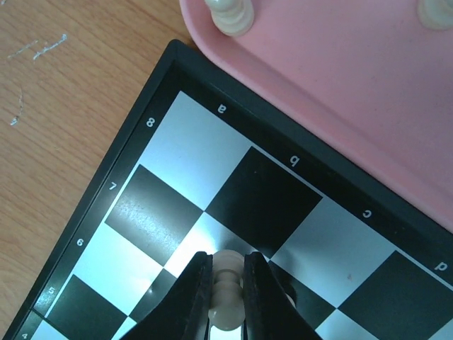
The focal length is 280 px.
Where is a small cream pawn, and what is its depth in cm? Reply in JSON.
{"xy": [233, 15], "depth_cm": 9.4}
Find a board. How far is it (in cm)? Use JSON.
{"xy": [207, 170], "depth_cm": 10.5}
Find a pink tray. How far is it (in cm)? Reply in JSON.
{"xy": [352, 69], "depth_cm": 10.2}
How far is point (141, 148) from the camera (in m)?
0.108
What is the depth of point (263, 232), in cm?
10.5
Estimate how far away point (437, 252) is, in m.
0.095
